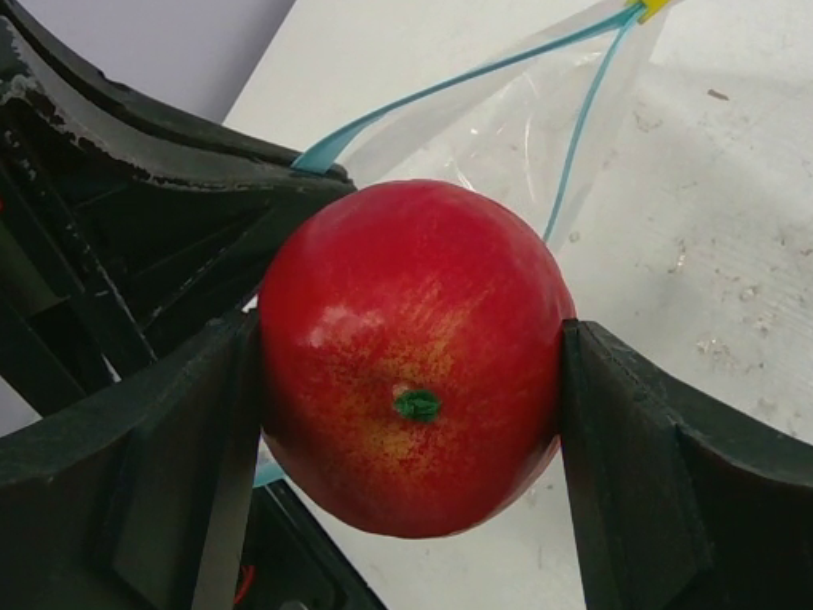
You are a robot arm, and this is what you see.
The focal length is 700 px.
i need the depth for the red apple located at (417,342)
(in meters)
0.122 meters
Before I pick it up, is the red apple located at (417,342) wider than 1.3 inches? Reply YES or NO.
YES
